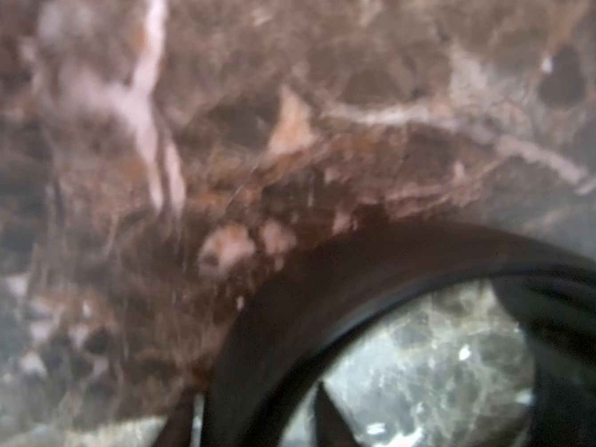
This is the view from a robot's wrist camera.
depth check: the spot at pixel 86,201 beyond the spot at pixel 469,107? Yes or no?
=> No.
How far is the spot at pixel 45,319 from me, looking through this camera? Reply in plain English.
=> It's roughly 7.3 cm from the lens.
What's the depth of the spot at pixel 38,66 in this frame? Reply in plain English.
=> 6.1 cm, roughly.
What is the distance between the camera and the spot at pixel 93,318? Reply in plain English.
=> Roughly 7.6 cm from the viewpoint.
Identify whichever of the spot at pixel 547,424 and the spot at pixel 12,177 lies farther from the camera. Reply in plain English.
=> The spot at pixel 547,424.
how far the spot at pixel 12,177 from the spot at pixel 86,201
Reply in plain English.
=> Roughly 1.7 cm in a straight line.
What is the Euclidean distance between the spot at pixel 469,107 and the spot at pixel 93,318? Reply in plain English.
=> approx 12.1 cm
